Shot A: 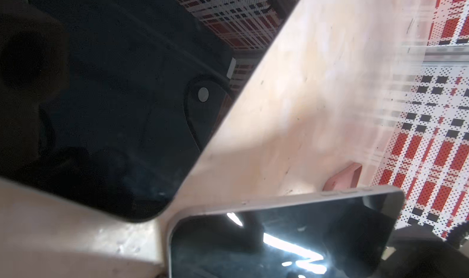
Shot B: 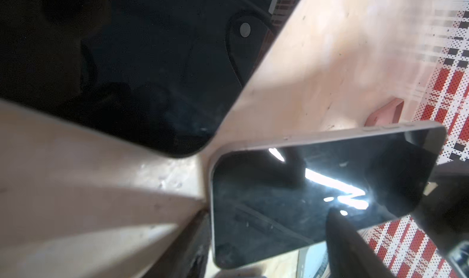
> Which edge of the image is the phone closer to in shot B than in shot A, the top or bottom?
top
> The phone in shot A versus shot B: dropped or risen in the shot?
dropped
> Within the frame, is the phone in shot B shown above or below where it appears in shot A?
above
